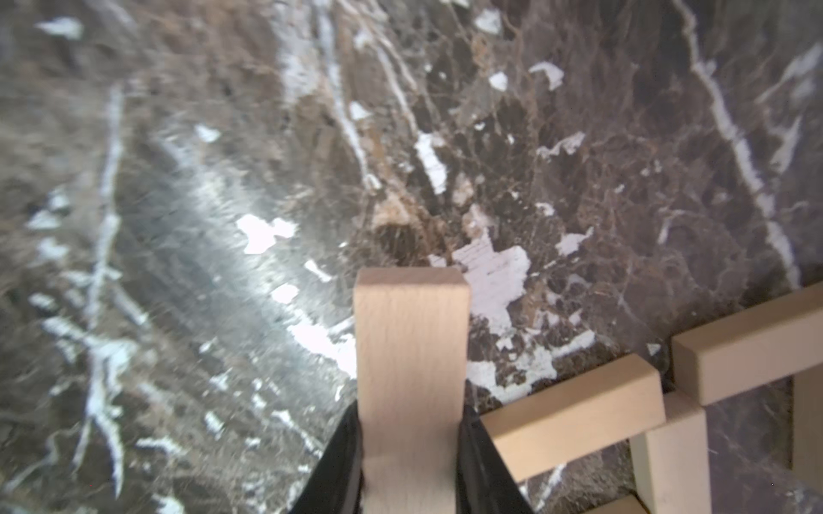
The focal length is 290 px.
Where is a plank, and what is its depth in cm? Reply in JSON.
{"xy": [409, 302], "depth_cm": 6.8}
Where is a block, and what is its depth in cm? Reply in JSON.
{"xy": [604, 405], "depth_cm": 12.9}
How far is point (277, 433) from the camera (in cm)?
13.5
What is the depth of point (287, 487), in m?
0.145
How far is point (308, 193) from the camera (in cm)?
10.7
